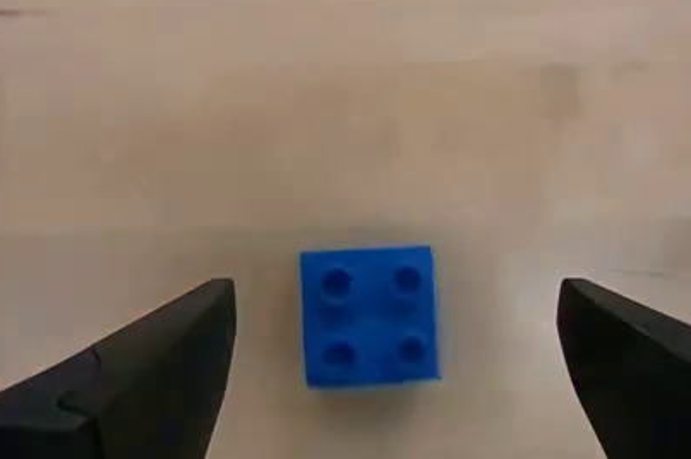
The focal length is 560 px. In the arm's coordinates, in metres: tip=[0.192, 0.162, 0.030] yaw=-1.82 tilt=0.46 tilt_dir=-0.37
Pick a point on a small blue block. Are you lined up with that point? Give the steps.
Small blue block: pixel (369, 317)
Spot straight below the gripper: (392, 302)
Error right in the picture ~ -0.005 m
Error up in the picture ~ -0.003 m
Picture right, in the arm's axes = (cos(yaw), sin(yaw)) = (cos(-1.82), sin(-1.82)) = (-0.247, -0.969)
Picture up, in the arm's axes = (-sin(yaw), cos(yaw)) = (0.969, -0.247)
Move = error right * picture right + error up * picture up = -0.005 * (-0.247, -0.969) + (-0.003) * (0.969, -0.247) = (-0.002, 0.006) m
Target = tip + move = (0.192, 0.162) + (-0.002, 0.006) = (0.190, 0.168) m
Distance to move = sqrt((-0.002)**2 + 0.006**2) = 0.006 m
Lined up (within 0.02 m)? 0.006 < 0.02, so yes
